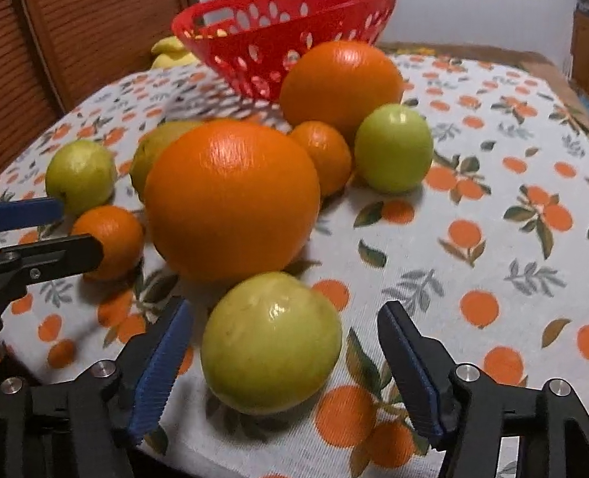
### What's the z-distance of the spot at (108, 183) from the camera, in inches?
9.0in

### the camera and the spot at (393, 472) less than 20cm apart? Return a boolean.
true

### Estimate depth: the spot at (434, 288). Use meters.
0.161m

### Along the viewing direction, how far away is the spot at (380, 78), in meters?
0.205m

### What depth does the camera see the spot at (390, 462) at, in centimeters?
10.8cm

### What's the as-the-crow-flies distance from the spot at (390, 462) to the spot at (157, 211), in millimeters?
138mm

